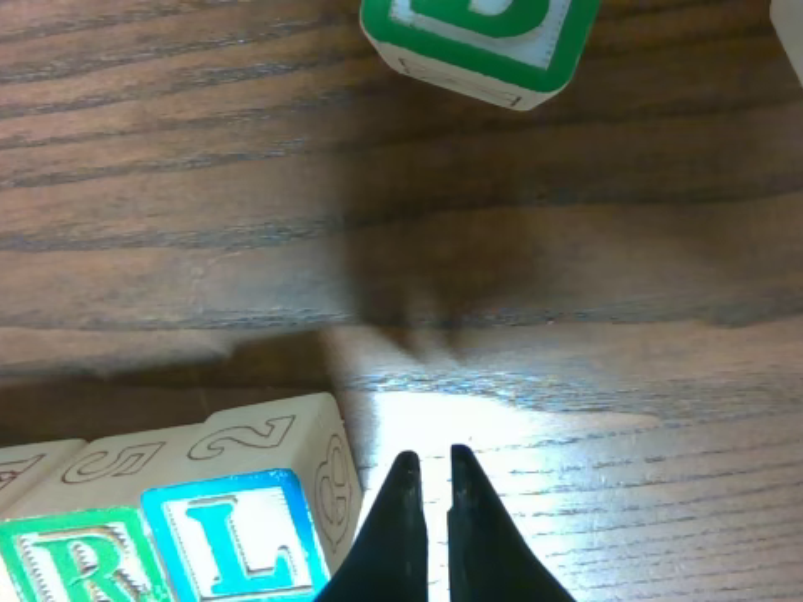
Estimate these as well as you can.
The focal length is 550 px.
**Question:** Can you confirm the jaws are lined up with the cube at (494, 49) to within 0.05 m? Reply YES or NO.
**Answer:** NO

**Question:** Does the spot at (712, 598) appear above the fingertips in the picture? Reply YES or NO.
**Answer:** NO

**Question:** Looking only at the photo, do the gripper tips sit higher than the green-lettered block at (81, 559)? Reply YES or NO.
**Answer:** YES

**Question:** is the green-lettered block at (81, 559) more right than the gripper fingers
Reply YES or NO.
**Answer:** NO

